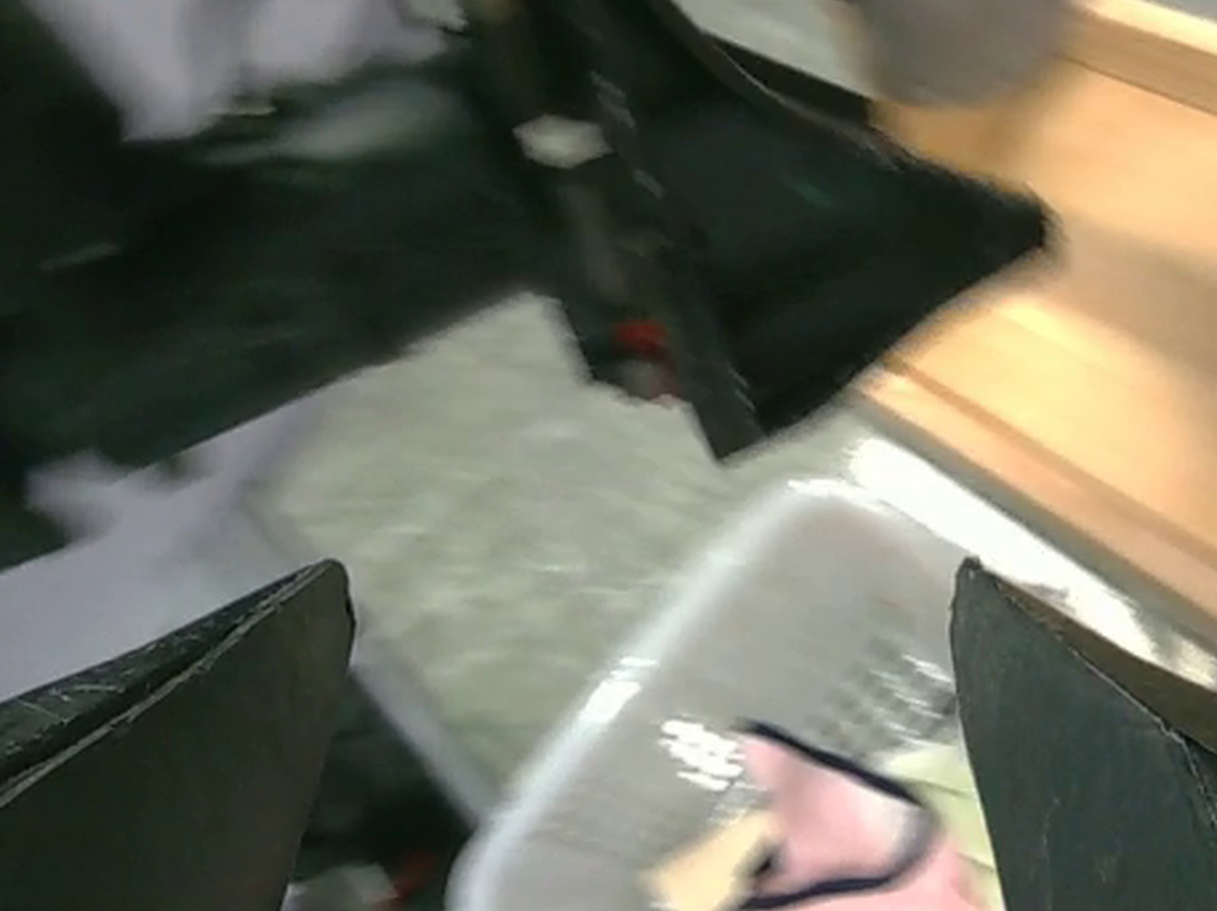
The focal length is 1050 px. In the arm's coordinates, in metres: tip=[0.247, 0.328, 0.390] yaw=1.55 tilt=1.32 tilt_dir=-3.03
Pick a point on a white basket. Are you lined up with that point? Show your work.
White basket: at (805, 627)
Going straight down, the gripper lands at: (1081, 814)
Gap right in the image ≈ -0.103 m
Gap up in the image ≈ 0.083 m
Image right, in the arm's axes = (cos(yaw), sin(yaw)) = (cos(1.55), sin(1.55)) = (0.021, 1.000)
Image up, in the arm's axes = (-sin(yaw), cos(yaw)) = (-1.000, 0.021)
Move = gap right × image right + gap up × image up = -0.103 × (0.021, 1.000) + 0.083 × (-1.000, 0.021) = (-0.085, -0.101) m
Target = tip + move = (0.247, 0.328) + (-0.085, -0.101) = (0.162, 0.227) m
Distance to move = √((-0.085)² + (-0.101)²) = 0.132 m
Lined up (within 0.02 m)? 0.132 ≥ 0.02, so no
